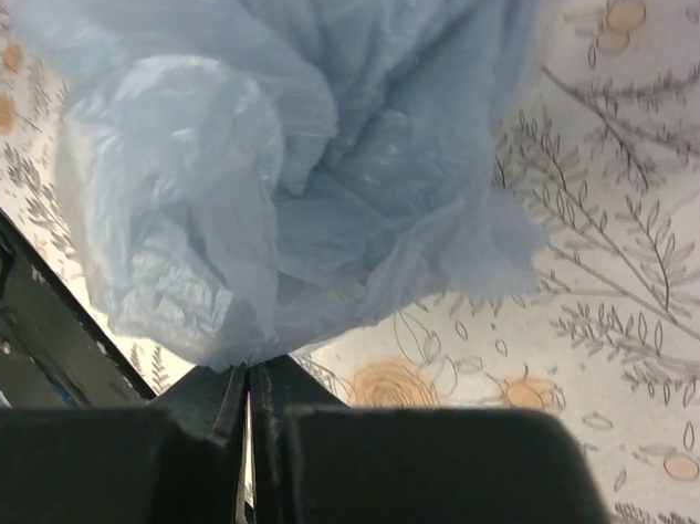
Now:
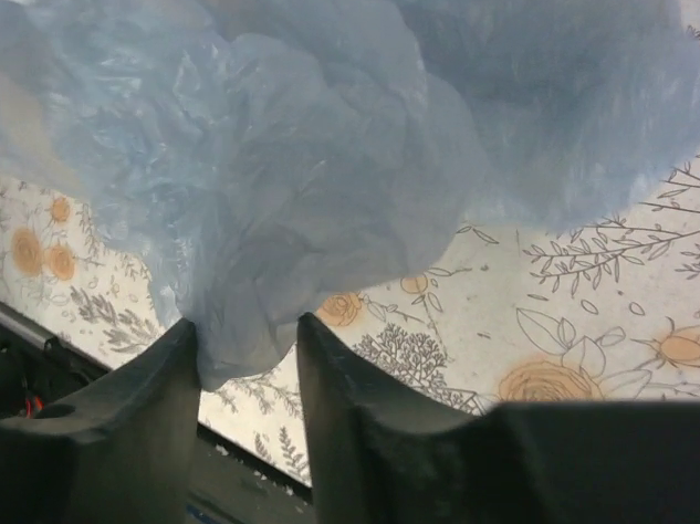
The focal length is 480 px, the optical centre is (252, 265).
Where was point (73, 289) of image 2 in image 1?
[8, 146]
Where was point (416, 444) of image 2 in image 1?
on the gripper
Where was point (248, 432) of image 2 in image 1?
[127, 340]
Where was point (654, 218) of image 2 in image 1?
[553, 264]
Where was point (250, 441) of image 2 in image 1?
[127, 348]
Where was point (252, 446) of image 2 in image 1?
[128, 353]
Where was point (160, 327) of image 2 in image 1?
[75, 218]
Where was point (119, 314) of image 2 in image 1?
[44, 186]
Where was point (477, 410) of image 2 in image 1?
[330, 388]
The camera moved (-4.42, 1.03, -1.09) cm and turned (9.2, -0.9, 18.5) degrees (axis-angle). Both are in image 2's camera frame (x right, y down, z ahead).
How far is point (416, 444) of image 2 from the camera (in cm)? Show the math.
Match in image 1: it moves with the camera, so can't triangulate
Estimated depth ≈ 4.3 cm
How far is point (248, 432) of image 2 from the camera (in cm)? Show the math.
Match in image 1: (127, 340)
Lens distortion: small
Without the rotation = (127, 340) rotated by (-9.2, 0.9, -18.5) degrees = (174, 457)
Shift in x = 174 - 248 = -74 px
Pixels from centre = 174 - 252 = -78 px
Depth = (focal length · move right - pixels from centre · move ahead) / shift = (480 · (-4.42) - (-78) · (-1.09)) / (-74) = (-2121.6 - 85.02) / (-74) = -2206.62 / (-74) = 29.8 cm
